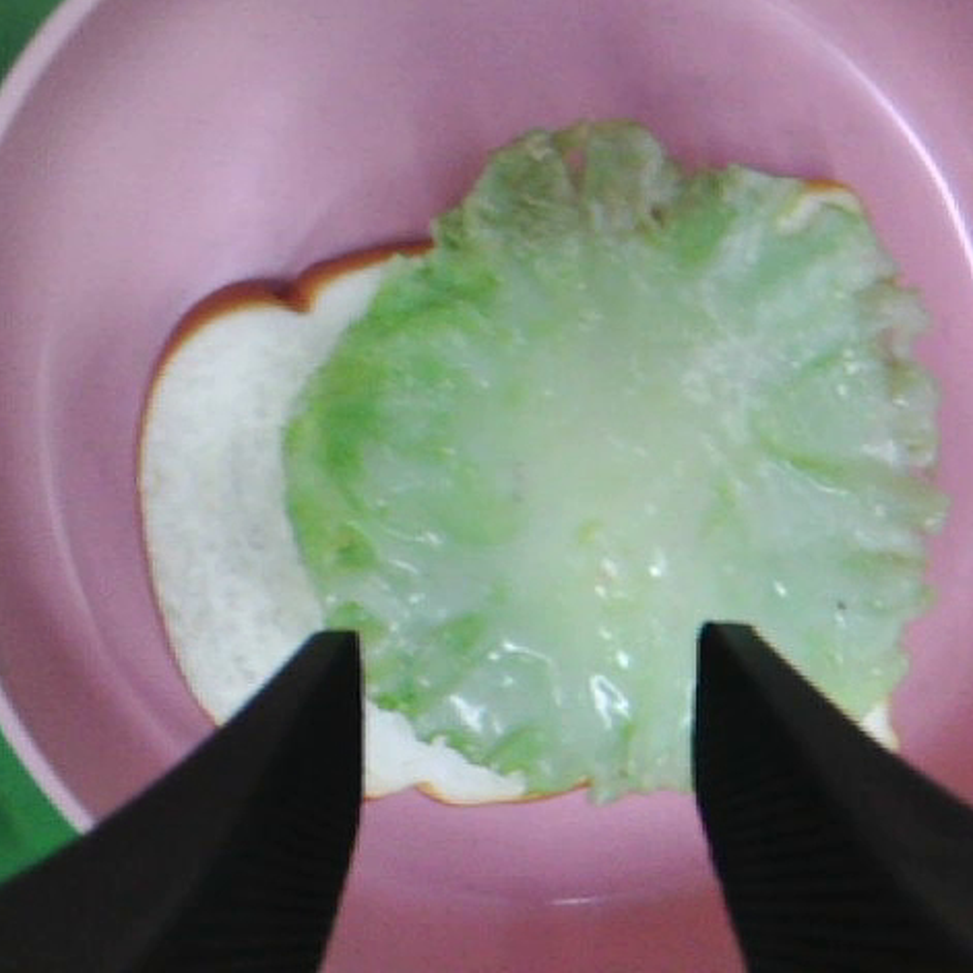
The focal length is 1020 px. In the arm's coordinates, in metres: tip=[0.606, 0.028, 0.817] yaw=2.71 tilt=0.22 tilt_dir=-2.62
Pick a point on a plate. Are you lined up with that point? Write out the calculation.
Plate: pixel (195, 137)
Where the gripper would land: (479, 559)
Error right in the image ≈ -0.047 m
Error up in the image ≈ 0.070 m
Image right, in the arm's axes = (cos(yaw), sin(yaw)) = (cos(2.71), sin(2.71)) = (-0.908, 0.418)
Image up, in the arm's axes = (-sin(yaw), cos(yaw)) = (-0.418, -0.908)
Move = error right * image right + error up * image up = -0.047 * (-0.908, 0.418) + 0.070 * (-0.418, -0.908) = (0.013, -0.083) m
Target = tip + move = (0.606, 0.028) + (0.013, -0.083) = (0.619, -0.055) m
Distance to move = sqrt(0.013^2 + (-0.083)^2) = 0.084 m
Lined up (within 0.02 m)? 0.084 >= 0.02, so no
